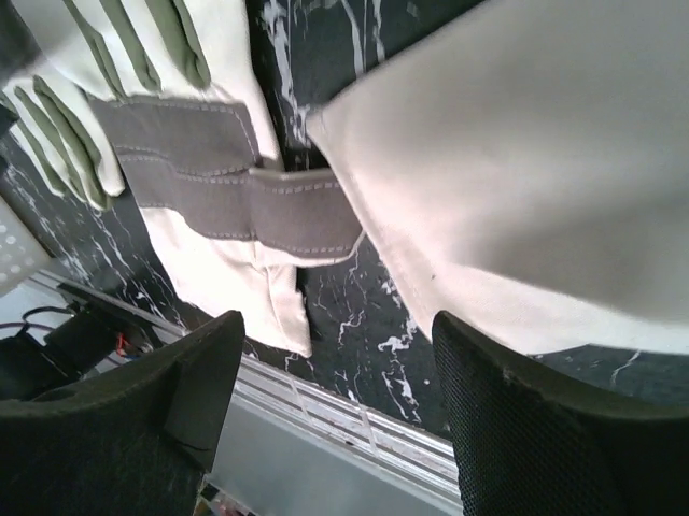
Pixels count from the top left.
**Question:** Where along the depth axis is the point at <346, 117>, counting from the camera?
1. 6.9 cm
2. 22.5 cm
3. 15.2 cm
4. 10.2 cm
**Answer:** 3. 15.2 cm

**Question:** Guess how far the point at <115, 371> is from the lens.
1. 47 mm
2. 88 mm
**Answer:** 2. 88 mm

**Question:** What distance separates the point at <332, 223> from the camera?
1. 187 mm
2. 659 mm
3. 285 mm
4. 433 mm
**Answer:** 1. 187 mm

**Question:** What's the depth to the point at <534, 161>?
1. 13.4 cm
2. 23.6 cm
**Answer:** 1. 13.4 cm

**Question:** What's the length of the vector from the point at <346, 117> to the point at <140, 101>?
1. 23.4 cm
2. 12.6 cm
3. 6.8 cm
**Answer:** 2. 12.6 cm

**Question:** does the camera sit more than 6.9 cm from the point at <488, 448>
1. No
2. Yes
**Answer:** 2. Yes

